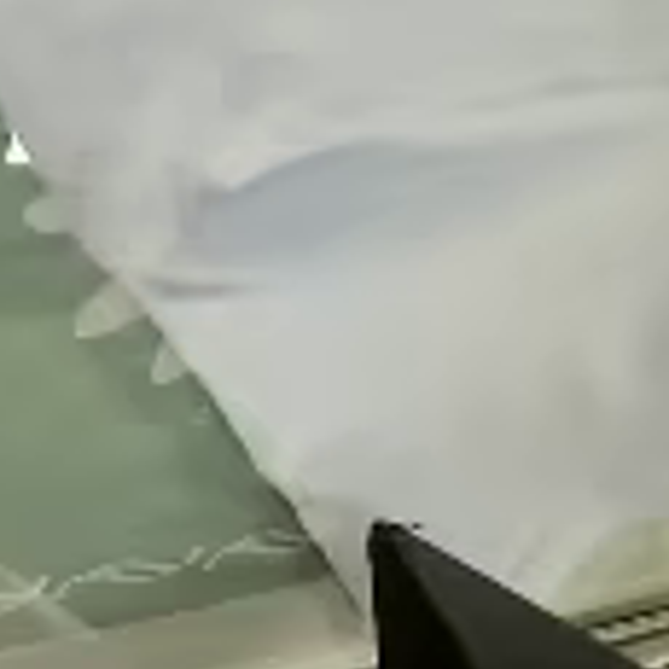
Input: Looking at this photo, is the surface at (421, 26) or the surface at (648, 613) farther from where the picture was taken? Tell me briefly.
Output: the surface at (648, 613)
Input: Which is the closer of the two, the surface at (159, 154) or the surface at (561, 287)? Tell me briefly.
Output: The surface at (159, 154), I think.
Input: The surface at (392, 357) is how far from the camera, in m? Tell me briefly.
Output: It's roughly 0.292 m from the lens.
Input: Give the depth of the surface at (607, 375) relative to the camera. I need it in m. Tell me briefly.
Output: I'd say 0.342 m.
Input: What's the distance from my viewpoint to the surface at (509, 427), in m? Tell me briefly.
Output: It's about 0.337 m away.
